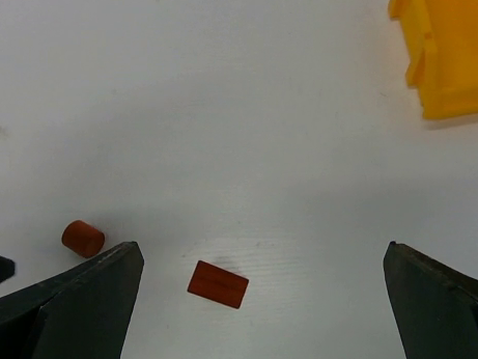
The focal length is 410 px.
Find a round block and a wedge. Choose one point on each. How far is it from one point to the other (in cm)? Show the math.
Round block: pixel (83, 238), depth ≈ 39.2 cm
Wedge: pixel (218, 284), depth ≈ 36.8 cm
Offset across the image ≈ 13.8 cm
Depth offset = 39.2 - 36.8 = 2.4 cm
Straight-line distance = sqrt(offset across the image^2 + depth offset^2) = sqrt(13.8^2 + 2.4^2) = 14.0 cm
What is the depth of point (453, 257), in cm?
37.3
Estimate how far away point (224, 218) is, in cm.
40.9
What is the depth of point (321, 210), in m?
0.400
